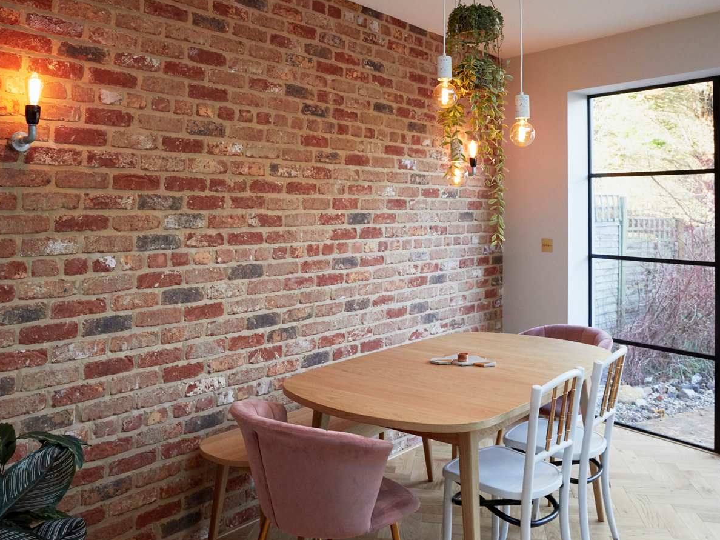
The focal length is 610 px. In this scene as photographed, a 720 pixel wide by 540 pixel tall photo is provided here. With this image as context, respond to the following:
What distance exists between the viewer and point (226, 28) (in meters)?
2.77

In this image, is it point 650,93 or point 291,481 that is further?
point 650,93

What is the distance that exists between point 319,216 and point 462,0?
142 centimetres

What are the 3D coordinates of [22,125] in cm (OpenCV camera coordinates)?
(-120, -51, 215)

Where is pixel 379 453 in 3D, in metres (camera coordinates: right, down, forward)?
(0.06, 0.56, 1.88)

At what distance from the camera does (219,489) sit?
2687 millimetres

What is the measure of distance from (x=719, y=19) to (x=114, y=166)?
3.41 m

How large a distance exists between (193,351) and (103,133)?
997 millimetres

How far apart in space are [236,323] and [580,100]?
300 centimetres

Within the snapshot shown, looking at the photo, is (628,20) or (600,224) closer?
(628,20)

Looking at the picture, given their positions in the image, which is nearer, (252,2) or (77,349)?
(77,349)

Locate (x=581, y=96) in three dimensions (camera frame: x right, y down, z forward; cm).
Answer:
(158, -124, 436)

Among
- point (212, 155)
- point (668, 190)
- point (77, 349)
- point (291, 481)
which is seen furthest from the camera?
point (668, 190)

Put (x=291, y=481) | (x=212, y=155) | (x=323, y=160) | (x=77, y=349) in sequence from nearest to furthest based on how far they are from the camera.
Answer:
(x=291, y=481), (x=77, y=349), (x=212, y=155), (x=323, y=160)

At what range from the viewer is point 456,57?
3197 millimetres

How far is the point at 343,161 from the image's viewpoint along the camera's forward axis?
3.39m

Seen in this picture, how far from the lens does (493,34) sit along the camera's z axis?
110 inches

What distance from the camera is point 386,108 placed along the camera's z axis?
3659 mm

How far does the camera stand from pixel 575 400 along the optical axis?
227 cm

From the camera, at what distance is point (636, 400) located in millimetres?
4253

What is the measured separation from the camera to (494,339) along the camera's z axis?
10.6 feet

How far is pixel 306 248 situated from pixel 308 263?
78 mm

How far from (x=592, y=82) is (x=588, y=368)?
91.5 inches
